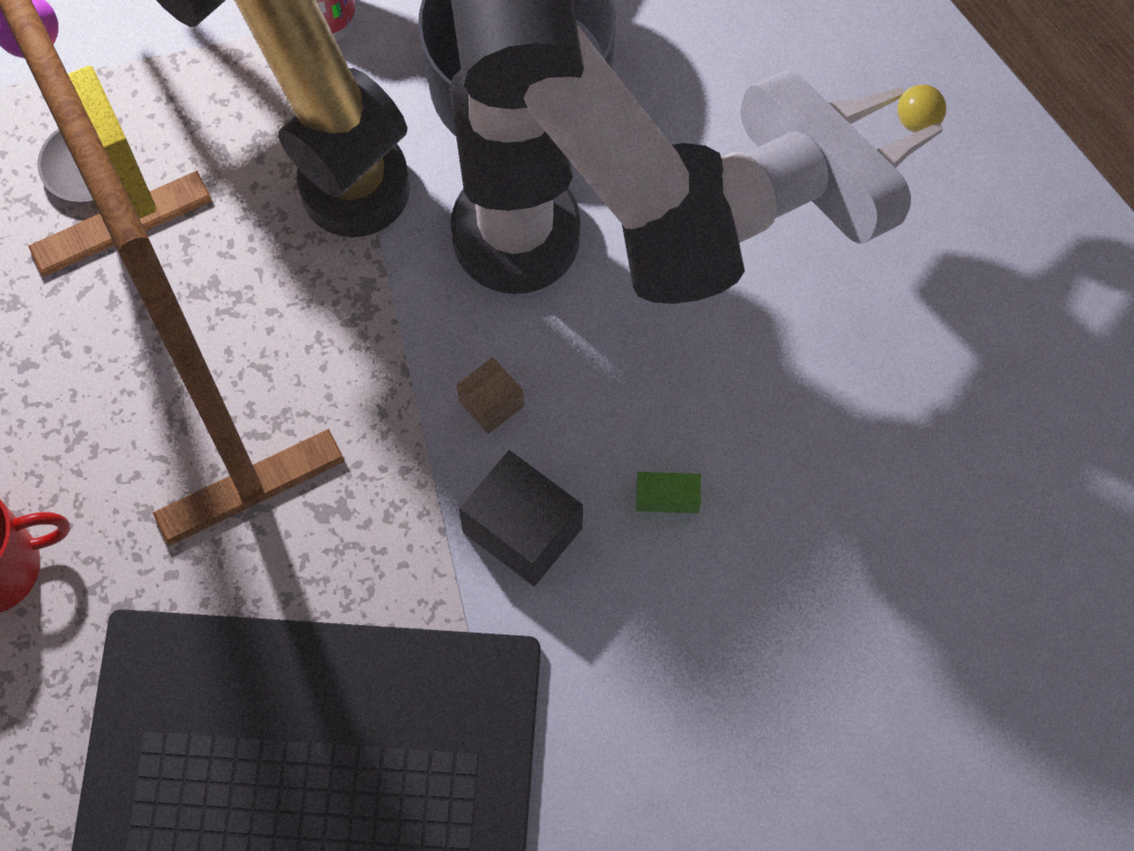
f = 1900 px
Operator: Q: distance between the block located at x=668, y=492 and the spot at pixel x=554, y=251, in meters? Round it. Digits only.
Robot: 0.2
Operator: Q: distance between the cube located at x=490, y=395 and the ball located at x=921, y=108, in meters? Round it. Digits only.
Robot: 0.4
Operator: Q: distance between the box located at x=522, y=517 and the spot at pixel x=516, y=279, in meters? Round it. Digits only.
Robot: 0.2
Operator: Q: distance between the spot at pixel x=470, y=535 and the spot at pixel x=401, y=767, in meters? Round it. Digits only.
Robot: 0.2
